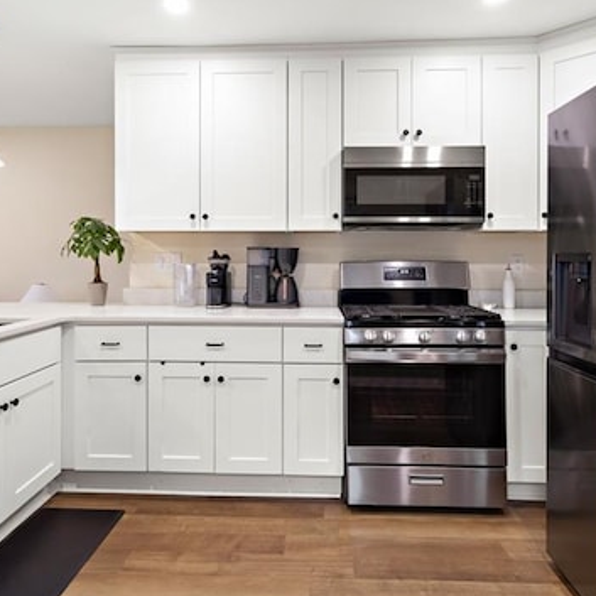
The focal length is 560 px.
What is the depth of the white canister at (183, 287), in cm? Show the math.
Endpoints: (185, 263), (185, 306)
Actual size ≈ 27.2 cm
Size in pixels = 306 - 263 = 43 px
Depth = focal length * actual size / size in pixels = 560 * 27.2 / 43 = 354.2 cm
